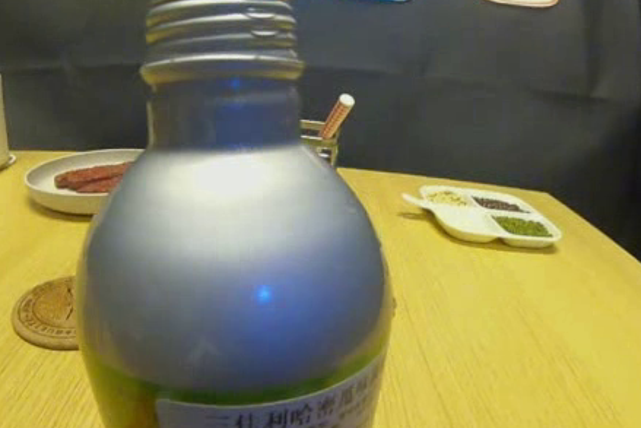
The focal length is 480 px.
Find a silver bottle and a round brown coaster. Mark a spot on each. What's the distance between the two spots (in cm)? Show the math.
Silver bottle: at (235, 306), depth ≈ 7.2 cm
Round brown coaster: at (47, 306), depth ≈ 31.5 cm
Gap across the image ≈ 14.3 cm
Depth gap = 31.5 - 7.2 = 24.3 cm
Total distance = √(gap across the image² + depth gap²) = √(14.3² + 24.3²) = 28.2 cm
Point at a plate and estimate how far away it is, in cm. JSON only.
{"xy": [60, 200], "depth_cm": 45.8}
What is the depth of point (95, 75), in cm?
76.7
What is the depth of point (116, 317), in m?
0.08
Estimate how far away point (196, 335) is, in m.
0.07
